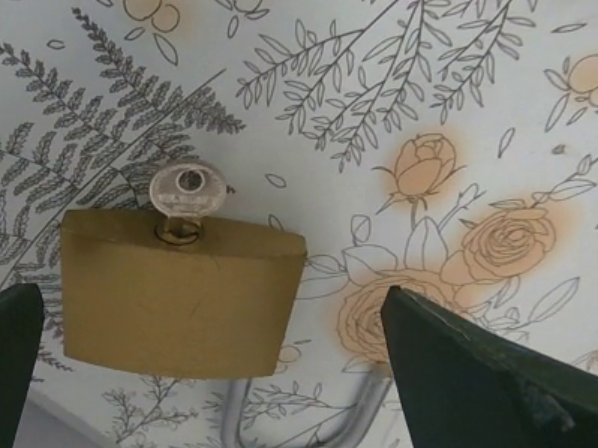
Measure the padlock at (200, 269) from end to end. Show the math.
Actual span ≈ 6.6 cm
Endpoints: (62, 269), (301, 269)
Apparent span = 301 - 62 = 239 px
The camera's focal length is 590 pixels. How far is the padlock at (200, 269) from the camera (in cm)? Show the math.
Distance = focal length × actual span / apparent span = 590 × 6.6 / 239 = 16.3 cm
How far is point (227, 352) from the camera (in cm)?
17.3
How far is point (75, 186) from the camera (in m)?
0.163
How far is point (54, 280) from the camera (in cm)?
18.3
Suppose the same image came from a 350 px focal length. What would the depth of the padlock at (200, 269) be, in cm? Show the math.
Distance = focal length × actual span / apparent span = 350 × 6.6 / 239 = 9.7 cm
